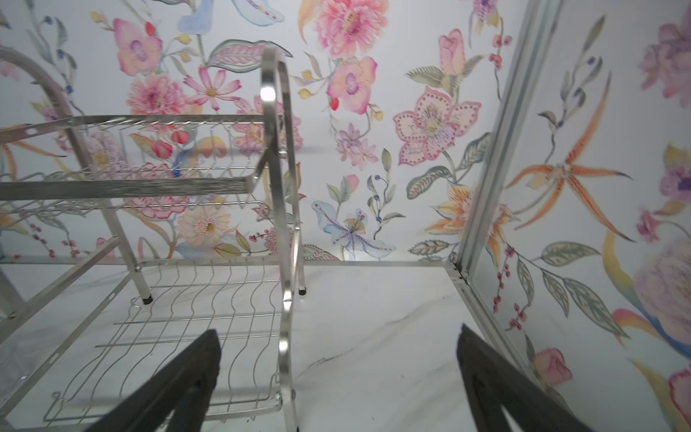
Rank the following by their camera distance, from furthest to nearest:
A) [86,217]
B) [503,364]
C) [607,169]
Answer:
1. [86,217]
2. [607,169]
3. [503,364]

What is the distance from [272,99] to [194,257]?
1.893 ft

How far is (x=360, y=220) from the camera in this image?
1.999 ft

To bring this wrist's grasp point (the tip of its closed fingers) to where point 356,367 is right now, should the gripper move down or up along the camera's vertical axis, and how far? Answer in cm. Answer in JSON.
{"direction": "down", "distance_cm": 19.2}

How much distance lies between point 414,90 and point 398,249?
0.360 m

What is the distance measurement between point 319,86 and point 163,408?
1.618 feet

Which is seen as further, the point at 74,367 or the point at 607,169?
the point at 74,367

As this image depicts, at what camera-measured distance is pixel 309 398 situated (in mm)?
347

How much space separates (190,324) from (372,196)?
442 mm

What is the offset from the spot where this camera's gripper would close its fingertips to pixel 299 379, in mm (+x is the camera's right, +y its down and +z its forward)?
(-54, 199, 273)

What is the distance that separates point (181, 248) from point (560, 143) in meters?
0.819

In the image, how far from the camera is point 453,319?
463mm

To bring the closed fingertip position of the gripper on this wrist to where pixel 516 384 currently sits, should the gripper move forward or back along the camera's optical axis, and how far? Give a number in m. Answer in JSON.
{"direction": "back", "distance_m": 0.029}

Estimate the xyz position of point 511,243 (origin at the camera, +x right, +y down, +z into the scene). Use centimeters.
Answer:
(35.0, 7.3, 48.1)

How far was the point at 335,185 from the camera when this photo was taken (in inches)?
22.45

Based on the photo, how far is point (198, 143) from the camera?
1.731ft

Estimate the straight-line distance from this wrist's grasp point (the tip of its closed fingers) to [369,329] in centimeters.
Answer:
39.0

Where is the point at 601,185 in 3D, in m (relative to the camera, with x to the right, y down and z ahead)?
(0.356, -0.023, 0.323)

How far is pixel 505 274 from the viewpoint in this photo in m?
0.499

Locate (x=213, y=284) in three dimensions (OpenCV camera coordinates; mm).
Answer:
(-269, 164, 530)

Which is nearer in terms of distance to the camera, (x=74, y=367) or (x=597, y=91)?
(x=597, y=91)

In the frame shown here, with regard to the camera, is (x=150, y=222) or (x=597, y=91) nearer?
(x=597, y=91)

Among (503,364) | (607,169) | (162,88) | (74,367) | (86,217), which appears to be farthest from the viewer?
(86,217)

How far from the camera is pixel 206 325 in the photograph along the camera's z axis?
444mm

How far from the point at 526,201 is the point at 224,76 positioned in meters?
0.615

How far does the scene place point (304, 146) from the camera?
53.1 cm

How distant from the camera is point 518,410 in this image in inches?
2.53
